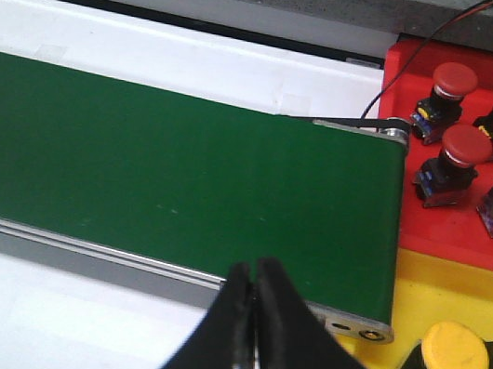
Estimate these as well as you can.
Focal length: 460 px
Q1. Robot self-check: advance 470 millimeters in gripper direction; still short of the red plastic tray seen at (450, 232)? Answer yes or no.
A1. No

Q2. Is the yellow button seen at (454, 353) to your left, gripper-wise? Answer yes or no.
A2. No

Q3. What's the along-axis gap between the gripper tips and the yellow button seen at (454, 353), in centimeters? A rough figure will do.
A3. I'd say 12 centimeters.

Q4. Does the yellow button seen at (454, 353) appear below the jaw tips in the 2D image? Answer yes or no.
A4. Yes.

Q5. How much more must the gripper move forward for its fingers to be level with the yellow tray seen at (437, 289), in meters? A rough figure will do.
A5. Estimated 0.22 meters.

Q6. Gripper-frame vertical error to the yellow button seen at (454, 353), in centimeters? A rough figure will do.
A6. The up/down move of the end effector in its own frame that lines it up with the yellow button seen at (454, 353) is 12 centimeters down.

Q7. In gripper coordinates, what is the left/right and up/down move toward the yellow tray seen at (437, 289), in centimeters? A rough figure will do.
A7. Aligning the claw with the yellow tray seen at (437, 289) in the gripper's own frame takes 15 centimeters right and 15 centimeters down.

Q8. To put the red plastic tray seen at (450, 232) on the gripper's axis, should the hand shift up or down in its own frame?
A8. For pointing at the red plastic tray seen at (450, 232), the required vertical shift in the tool frame is down.

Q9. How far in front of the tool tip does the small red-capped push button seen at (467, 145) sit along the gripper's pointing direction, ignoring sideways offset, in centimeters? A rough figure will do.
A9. 25 centimeters in the pointing direction.

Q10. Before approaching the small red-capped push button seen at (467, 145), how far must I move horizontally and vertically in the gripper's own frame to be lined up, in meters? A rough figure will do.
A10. The gripper should go 0.16 meters right and 0.04 meters down.

